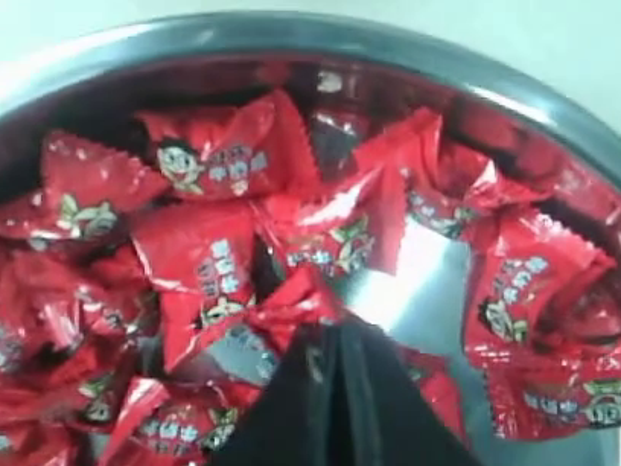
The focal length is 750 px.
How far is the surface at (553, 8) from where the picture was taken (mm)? Its depth is about 177 millimeters.
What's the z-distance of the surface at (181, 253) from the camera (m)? It's 0.175 meters away.
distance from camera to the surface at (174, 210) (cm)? About 17.6 centimeters.
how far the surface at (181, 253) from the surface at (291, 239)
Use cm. My estimate is 2.5 centimeters.
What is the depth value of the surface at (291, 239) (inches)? Roughly 6.8 inches from the viewpoint.
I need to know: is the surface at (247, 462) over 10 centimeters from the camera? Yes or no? No
